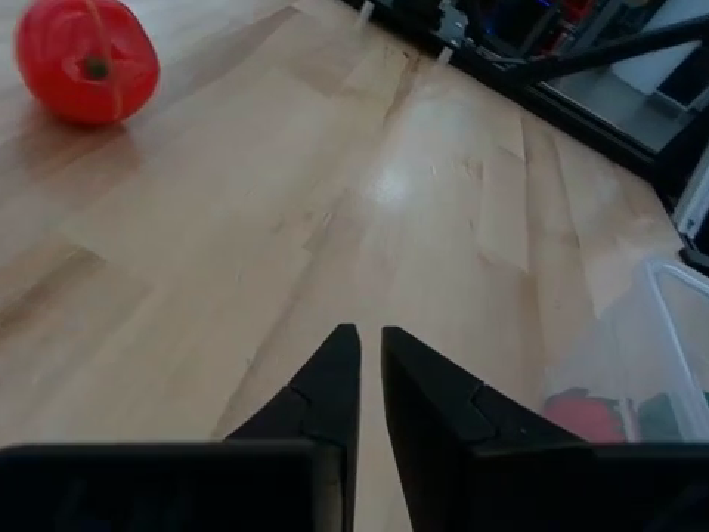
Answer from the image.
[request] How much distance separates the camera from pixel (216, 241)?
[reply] roughly 8 in
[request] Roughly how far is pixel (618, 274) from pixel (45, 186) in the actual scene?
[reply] roughly 16 in
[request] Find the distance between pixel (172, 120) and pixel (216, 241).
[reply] roughly 4 in
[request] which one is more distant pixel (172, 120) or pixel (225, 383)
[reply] pixel (172, 120)
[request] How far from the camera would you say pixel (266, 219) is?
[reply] roughly 9 in
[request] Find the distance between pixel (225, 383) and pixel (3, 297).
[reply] roughly 3 in
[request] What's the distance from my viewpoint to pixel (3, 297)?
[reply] roughly 6 in
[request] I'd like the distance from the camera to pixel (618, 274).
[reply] roughly 15 in
